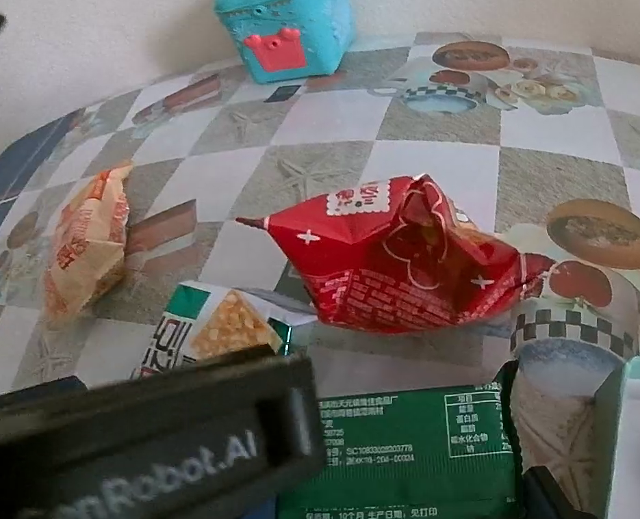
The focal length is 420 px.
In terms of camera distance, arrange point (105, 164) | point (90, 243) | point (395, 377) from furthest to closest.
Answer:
point (105, 164) → point (90, 243) → point (395, 377)

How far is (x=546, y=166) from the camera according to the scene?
0.187 meters

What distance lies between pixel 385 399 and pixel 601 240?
121 millimetres

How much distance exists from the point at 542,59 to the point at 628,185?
13.3 cm

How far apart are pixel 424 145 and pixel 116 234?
176 millimetres

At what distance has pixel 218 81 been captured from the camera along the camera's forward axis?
1.142 feet

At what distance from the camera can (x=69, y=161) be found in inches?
14.42

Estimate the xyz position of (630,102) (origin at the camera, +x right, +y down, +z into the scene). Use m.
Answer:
(0.189, -0.117, 0.207)

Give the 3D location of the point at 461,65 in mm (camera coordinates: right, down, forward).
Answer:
(90, -142, 264)

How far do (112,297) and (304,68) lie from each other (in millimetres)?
203

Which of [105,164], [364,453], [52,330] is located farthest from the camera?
[105,164]

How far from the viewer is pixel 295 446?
62 mm

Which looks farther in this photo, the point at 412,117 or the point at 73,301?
the point at 412,117

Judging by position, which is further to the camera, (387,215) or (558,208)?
(558,208)

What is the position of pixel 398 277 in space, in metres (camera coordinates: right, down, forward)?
(0.022, 0.005, 0.117)

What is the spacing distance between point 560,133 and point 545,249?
0.292ft

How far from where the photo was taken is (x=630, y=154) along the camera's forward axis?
18.1 cm

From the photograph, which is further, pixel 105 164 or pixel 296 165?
pixel 105 164

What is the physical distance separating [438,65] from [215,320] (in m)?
0.232

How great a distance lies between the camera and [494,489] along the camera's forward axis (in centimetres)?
9.2

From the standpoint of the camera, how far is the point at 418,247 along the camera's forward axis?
0.111 meters

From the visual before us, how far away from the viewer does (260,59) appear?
290 millimetres

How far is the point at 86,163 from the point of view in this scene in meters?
0.345
